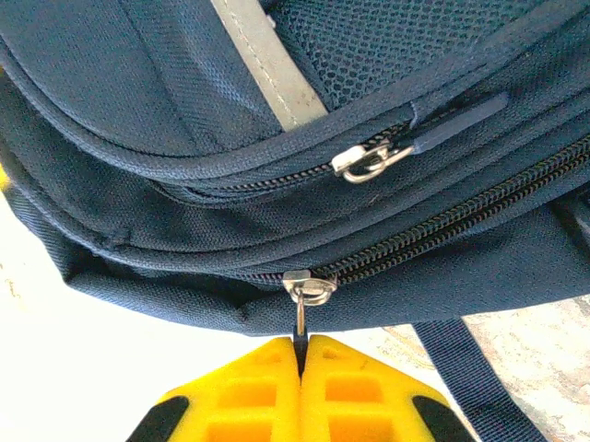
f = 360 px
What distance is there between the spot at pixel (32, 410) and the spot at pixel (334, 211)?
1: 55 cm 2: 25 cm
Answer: 2
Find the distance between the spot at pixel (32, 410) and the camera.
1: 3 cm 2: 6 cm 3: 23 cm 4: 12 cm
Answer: 3
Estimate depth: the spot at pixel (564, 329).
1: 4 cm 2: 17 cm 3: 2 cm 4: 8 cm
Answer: 2
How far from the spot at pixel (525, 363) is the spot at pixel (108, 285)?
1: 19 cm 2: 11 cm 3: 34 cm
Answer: 1
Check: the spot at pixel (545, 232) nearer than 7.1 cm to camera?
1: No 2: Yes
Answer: 1
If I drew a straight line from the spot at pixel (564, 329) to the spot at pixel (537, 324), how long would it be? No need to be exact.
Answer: 1 cm
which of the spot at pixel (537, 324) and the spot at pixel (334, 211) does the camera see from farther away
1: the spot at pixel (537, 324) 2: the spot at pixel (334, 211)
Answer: 1
